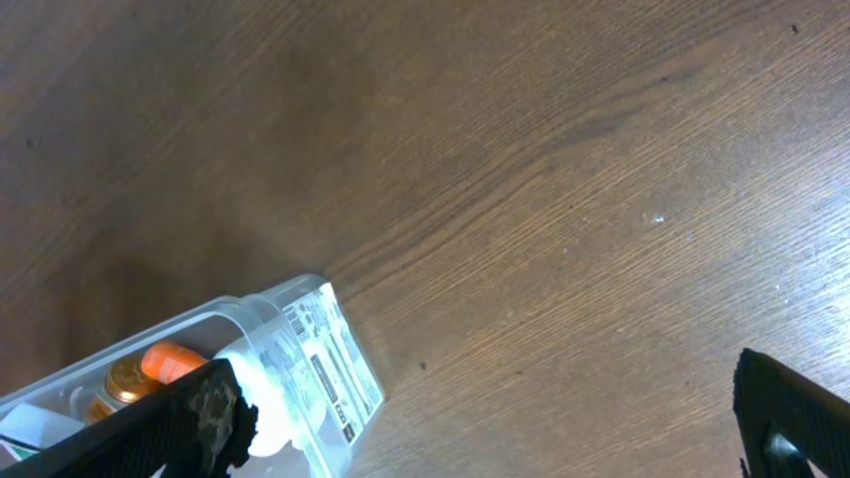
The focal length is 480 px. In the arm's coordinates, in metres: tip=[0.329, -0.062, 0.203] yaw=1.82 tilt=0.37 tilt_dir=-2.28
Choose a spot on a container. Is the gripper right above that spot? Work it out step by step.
Container: at (284, 323)
Where the gripper would land: (542, 224)
Error right in the image ~ -0.140 m
Error up in the image ~ -0.054 m
Image right, in the arm's axes = (cos(yaw), sin(yaw)) = (cos(1.82), sin(1.82)) = (-0.247, 0.969)
Image up, in the arm's axes = (-sin(yaw), cos(yaw)) = (-0.969, -0.247)
Move = error right * image right + error up * image up = -0.140 * (-0.247, 0.969) + (-0.054) * (-0.969, -0.247) = (0.087, -0.122) m
Target = tip + move = (0.329, -0.062) + (0.087, -0.122) = (0.416, -0.184) m
Length of the move = sqrt(0.087**2 + (-0.122)**2) = 0.150 m
Lined up (within 0.02 m)? 0.150 >= 0.02, so no
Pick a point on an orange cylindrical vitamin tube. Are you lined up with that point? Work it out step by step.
Orange cylindrical vitamin tube: at (168, 360)
Where the gripper would land: (542, 224)
Error right in the image ~ -0.265 m
Error up in the image ~ -0.109 m
Image right, in the arm's axes = (cos(yaw), sin(yaw)) = (cos(1.82), sin(1.82)) = (-0.247, 0.969)
Image up, in the arm's axes = (-sin(yaw), cos(yaw)) = (-0.969, -0.247)
Move = error right * image right + error up * image up = -0.265 * (-0.247, 0.969) + (-0.109) * (-0.969, -0.247) = (0.171, -0.230) m
Target = tip + move = (0.329, -0.062) + (0.171, -0.230) = (0.500, -0.292) m
Length of the move = sqrt(0.171**2 + (-0.230)**2) = 0.287 m
Lined up (within 0.02 m)? 0.287 >= 0.02, so no
